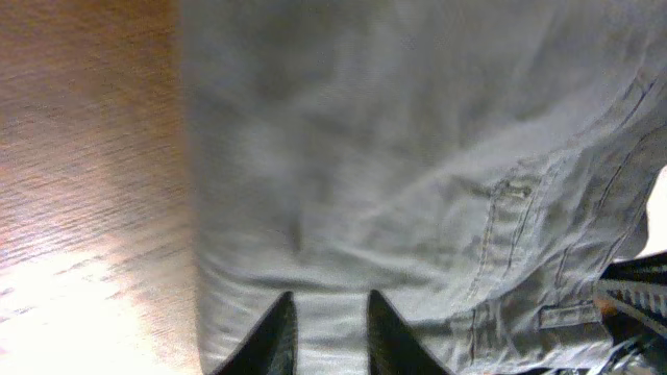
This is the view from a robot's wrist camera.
In gripper coordinates, the offset from the fingertips to the grey garment at pixel (429, 133) is 1.7 in to the right, 1.1 in up and 2.8 in forward.
